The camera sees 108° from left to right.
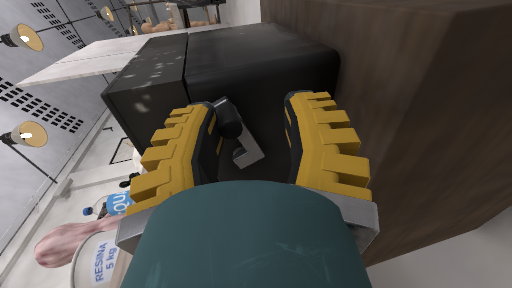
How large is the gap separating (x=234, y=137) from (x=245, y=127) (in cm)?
3.2

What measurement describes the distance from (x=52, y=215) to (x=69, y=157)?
1.799m

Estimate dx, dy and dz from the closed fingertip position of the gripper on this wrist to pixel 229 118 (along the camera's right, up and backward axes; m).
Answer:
(-0.014, 0.006, 0.001)

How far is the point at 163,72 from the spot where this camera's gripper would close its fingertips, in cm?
8.7

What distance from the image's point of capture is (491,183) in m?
0.233

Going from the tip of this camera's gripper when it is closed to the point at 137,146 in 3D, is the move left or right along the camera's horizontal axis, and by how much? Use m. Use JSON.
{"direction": "left", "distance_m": 0.094}

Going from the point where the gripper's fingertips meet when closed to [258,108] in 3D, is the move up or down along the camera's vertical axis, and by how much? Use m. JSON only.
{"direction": "up", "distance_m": 0.020}

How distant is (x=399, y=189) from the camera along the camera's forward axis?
176 millimetres

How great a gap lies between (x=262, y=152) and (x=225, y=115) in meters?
0.066

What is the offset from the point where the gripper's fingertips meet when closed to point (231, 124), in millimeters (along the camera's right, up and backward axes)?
(-12, 2, 1)

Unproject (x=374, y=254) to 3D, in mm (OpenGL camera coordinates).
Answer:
(197, -183, -313)

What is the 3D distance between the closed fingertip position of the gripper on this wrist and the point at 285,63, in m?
0.064

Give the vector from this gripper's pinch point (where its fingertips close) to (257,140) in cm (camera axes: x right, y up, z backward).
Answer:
(0.4, -0.7, -6.4)

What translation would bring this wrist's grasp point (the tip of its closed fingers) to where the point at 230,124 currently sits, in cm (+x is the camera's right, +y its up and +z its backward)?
(-1.3, 0.2, 0.1)

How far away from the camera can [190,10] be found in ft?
36.020

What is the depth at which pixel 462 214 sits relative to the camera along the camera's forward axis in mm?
293

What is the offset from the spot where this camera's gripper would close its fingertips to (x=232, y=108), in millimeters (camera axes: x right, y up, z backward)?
(-13, 14, -11)

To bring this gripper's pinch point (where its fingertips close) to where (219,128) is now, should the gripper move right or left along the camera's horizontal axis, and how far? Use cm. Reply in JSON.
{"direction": "left", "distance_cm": 2.0}

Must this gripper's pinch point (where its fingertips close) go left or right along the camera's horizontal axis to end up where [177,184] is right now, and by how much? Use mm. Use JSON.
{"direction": "left", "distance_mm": 27}

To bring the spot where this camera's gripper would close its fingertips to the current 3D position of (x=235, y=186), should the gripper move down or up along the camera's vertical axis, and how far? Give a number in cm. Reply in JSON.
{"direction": "down", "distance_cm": 2.0}
